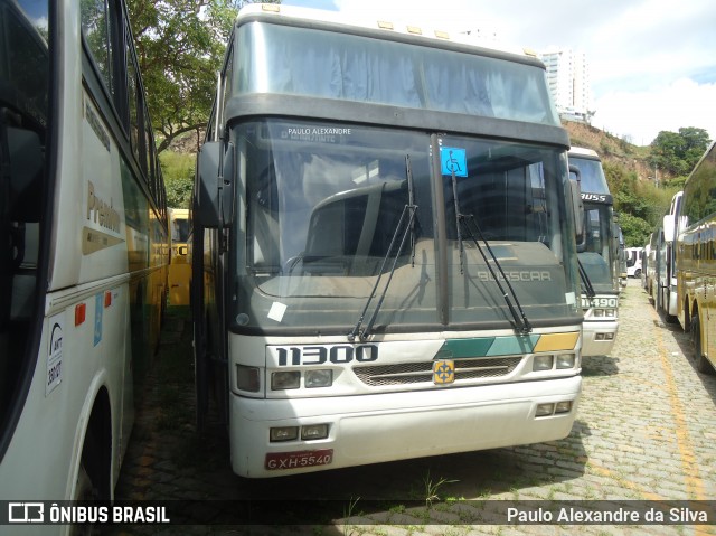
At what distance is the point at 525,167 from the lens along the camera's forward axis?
4.31 m

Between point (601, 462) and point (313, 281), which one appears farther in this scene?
point (601, 462)

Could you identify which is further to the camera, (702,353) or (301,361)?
(702,353)

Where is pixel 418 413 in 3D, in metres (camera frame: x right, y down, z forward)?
(0.39, 0.94, 3.72)

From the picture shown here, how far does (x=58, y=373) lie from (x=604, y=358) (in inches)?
381

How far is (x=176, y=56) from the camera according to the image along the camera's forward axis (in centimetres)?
1304

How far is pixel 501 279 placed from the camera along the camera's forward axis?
4.01m

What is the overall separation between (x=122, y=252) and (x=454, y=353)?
240cm

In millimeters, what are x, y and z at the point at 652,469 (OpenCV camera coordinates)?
(2515, 1718, 4934)

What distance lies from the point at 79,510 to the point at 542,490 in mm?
3255

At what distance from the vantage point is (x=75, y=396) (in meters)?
2.40

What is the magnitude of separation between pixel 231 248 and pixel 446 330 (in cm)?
148

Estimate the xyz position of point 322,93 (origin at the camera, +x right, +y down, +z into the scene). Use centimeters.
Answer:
(-23, -116, 383)

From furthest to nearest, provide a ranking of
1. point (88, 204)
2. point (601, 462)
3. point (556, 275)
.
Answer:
point (601, 462)
point (556, 275)
point (88, 204)

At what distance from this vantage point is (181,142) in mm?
59375

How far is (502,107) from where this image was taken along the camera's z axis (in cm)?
433

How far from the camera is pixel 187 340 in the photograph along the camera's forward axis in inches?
444

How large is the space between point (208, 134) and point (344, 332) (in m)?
4.10

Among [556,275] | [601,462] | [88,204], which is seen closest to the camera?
[88,204]

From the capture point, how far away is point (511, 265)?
160 inches

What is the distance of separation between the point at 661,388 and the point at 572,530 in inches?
195

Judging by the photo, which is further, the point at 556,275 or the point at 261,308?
the point at 556,275

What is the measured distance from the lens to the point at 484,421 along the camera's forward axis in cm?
393
